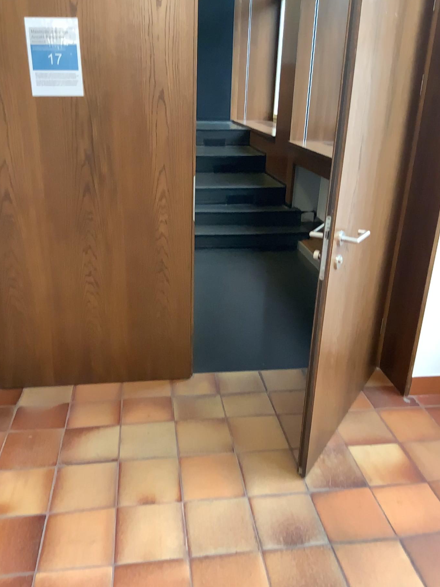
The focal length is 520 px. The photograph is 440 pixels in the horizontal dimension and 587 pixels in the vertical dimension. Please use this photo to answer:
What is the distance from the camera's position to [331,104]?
5.29 ft

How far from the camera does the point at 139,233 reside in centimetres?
249

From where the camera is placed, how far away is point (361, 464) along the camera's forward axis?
221cm

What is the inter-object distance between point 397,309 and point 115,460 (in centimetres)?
156

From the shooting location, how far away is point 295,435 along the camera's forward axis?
237 cm

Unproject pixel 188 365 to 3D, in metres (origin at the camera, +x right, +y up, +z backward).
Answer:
(-0.17, -0.39, -2.79)

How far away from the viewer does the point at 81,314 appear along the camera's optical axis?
2.59 m

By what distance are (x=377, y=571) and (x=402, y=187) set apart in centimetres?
173

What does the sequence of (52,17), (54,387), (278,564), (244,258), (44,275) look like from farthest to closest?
1. (244,258)
2. (54,387)
3. (44,275)
4. (52,17)
5. (278,564)

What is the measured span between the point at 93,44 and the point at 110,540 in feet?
6.32

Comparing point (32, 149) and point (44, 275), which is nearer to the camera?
point (32, 149)

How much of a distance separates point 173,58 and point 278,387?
5.55 feet

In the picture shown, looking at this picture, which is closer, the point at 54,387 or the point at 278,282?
the point at 54,387

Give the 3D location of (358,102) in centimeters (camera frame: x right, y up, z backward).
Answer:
(47, 65, -175)

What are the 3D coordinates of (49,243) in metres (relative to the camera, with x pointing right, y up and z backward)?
(-0.81, 0.24, -2.44)

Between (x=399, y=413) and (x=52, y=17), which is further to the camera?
(x=399, y=413)

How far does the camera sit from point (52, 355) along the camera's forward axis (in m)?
2.65

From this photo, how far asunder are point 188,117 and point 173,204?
0.40 meters

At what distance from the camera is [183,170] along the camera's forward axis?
240 centimetres

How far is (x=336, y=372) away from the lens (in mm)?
2218

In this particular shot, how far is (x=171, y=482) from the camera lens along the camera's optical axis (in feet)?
6.79

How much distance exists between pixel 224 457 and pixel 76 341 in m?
0.98

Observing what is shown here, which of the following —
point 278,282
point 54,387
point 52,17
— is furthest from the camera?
point 278,282
